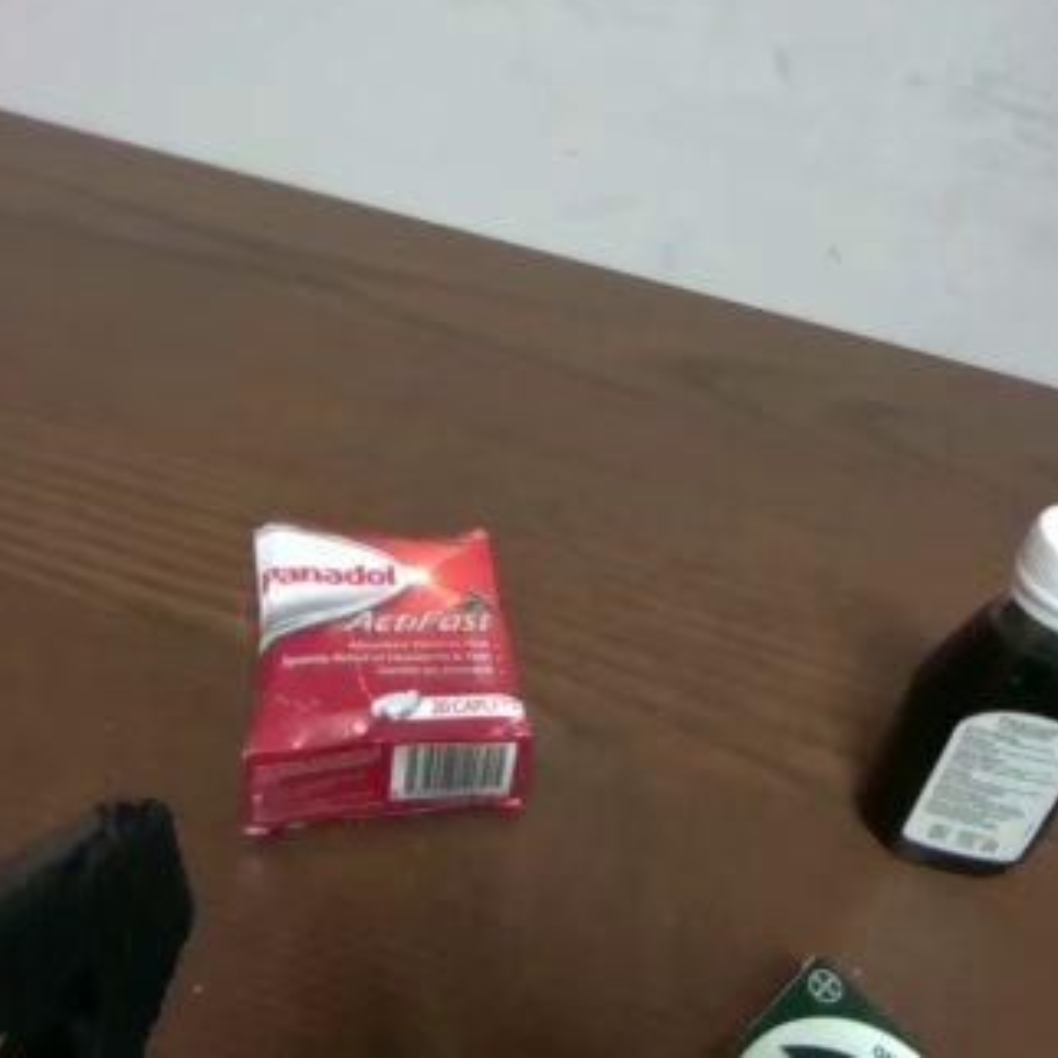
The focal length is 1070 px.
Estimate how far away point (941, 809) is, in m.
0.29
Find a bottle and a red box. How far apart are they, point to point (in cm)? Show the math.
Bottle: at (997, 734), depth ≈ 27.7 cm
Red box: at (389, 731), depth ≈ 26.5 cm
Offset in the image plane ≈ 15.5 cm
Depth offset = 27.7 − 26.5 = 1.2 cm
Total distance = √(offset in the image plane² + depth offset²) = √(15.5² + 1.2²) = 15.5 cm
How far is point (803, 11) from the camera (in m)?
0.53
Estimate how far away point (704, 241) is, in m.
0.60
